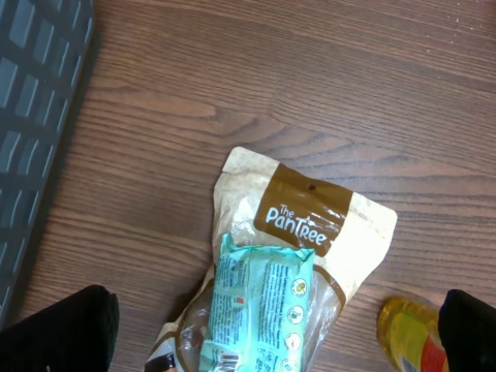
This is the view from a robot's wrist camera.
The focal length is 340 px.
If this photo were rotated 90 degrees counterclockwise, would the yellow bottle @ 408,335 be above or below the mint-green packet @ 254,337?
above
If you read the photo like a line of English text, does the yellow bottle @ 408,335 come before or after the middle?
after
